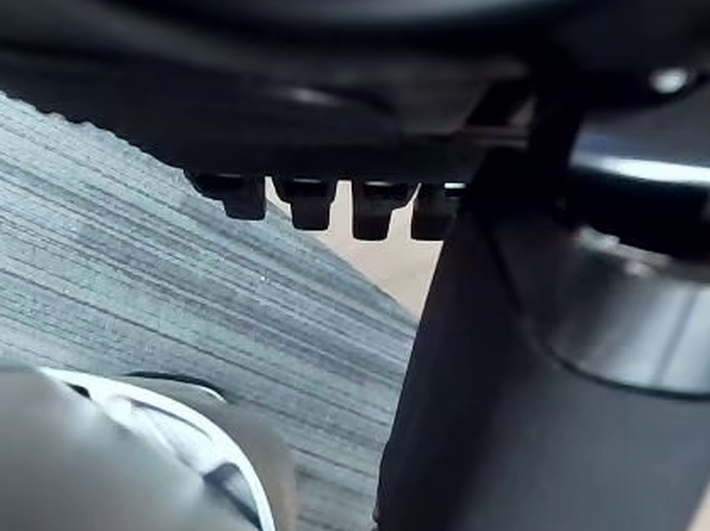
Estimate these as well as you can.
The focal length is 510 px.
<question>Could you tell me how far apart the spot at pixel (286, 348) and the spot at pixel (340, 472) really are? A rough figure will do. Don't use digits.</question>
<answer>Sixteen centimetres</answer>
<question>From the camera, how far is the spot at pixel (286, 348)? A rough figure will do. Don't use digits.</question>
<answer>Fifty-seven centimetres</answer>
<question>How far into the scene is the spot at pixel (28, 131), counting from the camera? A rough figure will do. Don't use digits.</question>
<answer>Fifty-one centimetres</answer>
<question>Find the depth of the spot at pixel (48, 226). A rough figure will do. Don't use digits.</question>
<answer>Fifty-one centimetres</answer>
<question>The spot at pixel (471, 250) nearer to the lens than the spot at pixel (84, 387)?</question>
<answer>Yep</answer>
